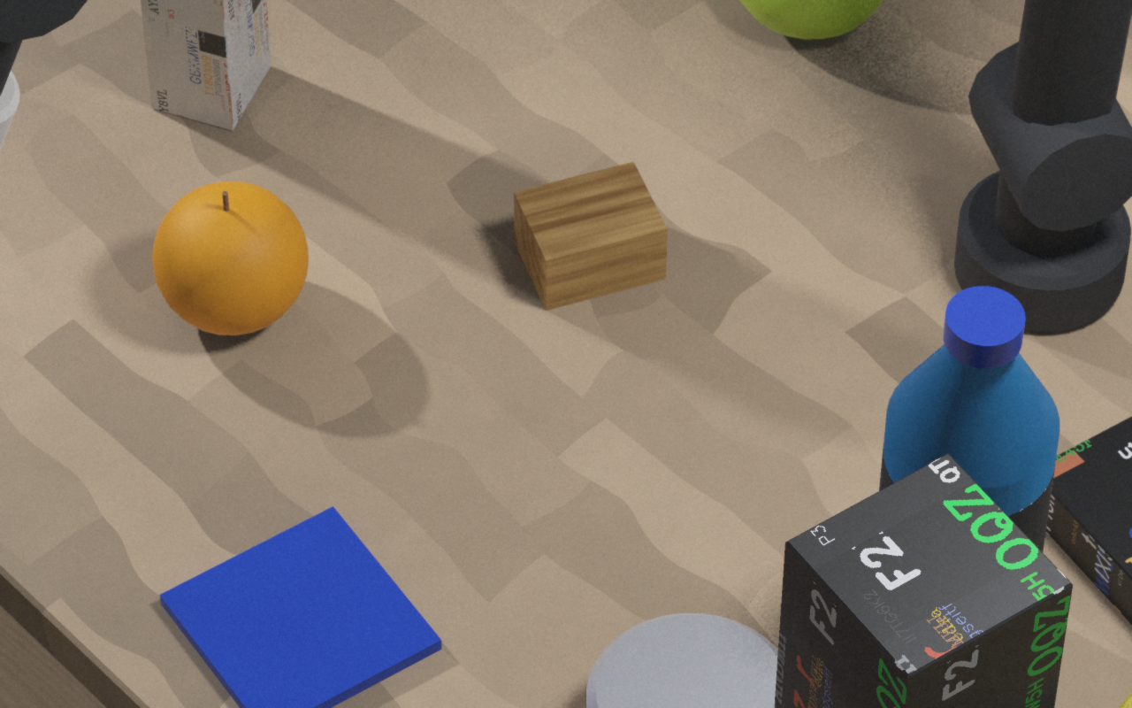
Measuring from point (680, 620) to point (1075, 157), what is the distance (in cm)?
26.2

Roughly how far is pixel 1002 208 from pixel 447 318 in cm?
24.7

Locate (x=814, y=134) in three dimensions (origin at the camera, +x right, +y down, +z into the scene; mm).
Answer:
(114, -100, 1930)

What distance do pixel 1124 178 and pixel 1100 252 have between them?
0.05 meters

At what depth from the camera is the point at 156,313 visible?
6.096 ft

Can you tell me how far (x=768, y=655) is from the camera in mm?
1693

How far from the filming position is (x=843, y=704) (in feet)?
4.95

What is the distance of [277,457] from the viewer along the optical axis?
1805 millimetres

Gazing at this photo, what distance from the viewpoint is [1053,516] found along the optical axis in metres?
1.77

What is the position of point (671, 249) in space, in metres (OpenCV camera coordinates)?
(0.047, -0.047, 1.884)

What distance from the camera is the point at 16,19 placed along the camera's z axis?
5.073 ft

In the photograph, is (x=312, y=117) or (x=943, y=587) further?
(x=312, y=117)

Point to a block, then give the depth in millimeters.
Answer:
[590,235], 1844 millimeters

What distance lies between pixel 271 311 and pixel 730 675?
277mm

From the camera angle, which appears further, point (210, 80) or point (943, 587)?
point (210, 80)

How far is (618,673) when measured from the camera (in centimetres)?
168.7

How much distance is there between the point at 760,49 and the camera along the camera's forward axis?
1966 millimetres

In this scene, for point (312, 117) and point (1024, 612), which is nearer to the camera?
point (1024, 612)
